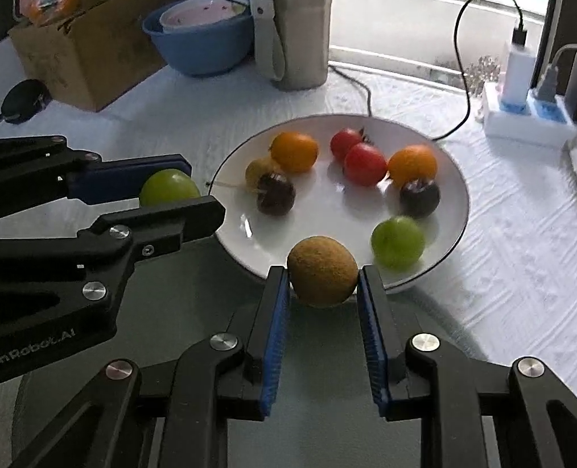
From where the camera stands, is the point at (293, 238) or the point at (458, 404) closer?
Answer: The point at (458, 404).
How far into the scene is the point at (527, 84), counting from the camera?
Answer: 25.4 cm.
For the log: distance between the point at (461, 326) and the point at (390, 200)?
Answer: 10.5 cm.
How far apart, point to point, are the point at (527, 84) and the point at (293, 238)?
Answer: 26.4 cm.
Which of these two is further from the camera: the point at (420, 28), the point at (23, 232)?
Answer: The point at (420, 28).
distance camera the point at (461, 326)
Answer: 18.5 cm.
